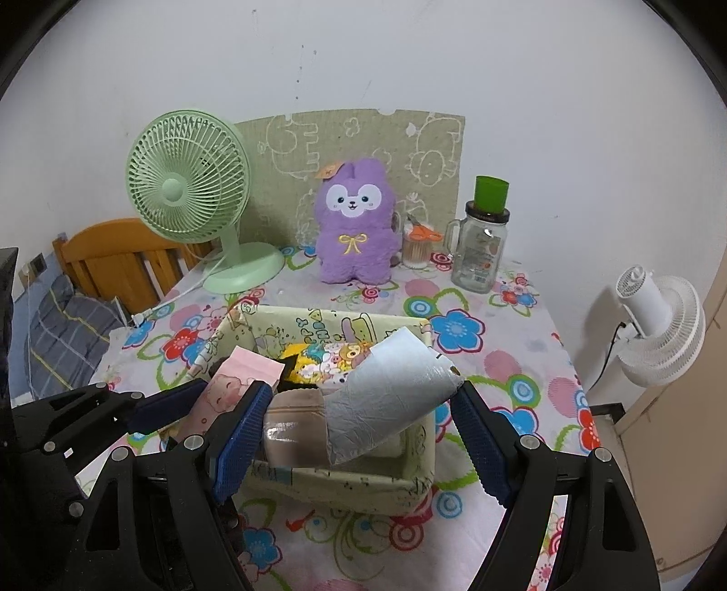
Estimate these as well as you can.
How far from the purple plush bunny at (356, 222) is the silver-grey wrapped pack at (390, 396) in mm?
363

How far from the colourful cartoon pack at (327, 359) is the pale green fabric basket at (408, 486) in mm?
100

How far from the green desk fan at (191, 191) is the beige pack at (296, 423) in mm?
352

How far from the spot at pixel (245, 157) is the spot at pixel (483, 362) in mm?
411

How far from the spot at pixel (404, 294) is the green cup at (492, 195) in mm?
208

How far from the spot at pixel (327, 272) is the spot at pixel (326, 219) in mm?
88

